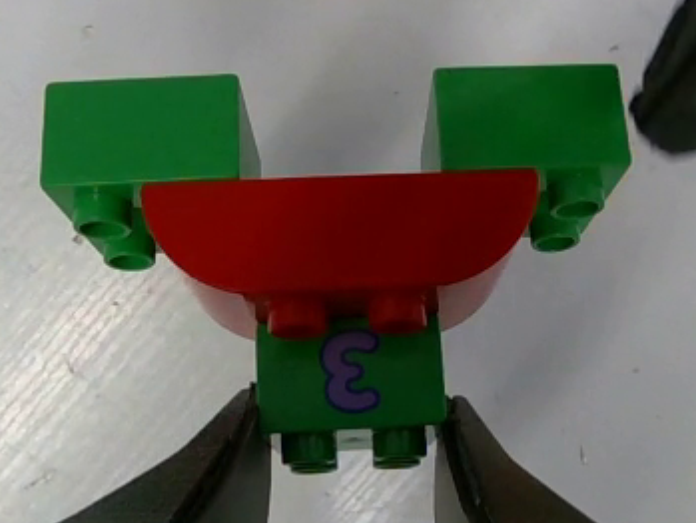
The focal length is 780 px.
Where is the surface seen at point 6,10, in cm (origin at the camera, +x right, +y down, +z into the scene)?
(-10.3, -7.5, 24.5)

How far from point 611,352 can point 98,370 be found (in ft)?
0.55

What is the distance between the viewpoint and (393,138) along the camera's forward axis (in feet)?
0.83

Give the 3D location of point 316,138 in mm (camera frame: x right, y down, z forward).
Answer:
(-10, -39, 252)

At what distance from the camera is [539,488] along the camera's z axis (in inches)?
3.72

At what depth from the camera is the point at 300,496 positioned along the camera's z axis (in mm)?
251

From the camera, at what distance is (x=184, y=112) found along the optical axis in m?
0.13

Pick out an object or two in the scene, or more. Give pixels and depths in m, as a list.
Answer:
- red half-disc brick (340, 228): 0.123 m
- numbered green plastic block (349, 372): 0.130 m

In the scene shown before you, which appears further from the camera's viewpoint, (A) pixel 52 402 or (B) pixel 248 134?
(A) pixel 52 402

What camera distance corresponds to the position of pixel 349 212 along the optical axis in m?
0.12

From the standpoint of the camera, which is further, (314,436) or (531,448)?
(531,448)

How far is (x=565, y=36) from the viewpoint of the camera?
0.26m

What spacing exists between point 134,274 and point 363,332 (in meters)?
0.14

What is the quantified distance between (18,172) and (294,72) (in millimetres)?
90

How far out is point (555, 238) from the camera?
0.15 m

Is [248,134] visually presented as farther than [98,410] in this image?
No

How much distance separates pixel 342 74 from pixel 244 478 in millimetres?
168

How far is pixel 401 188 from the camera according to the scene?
125mm
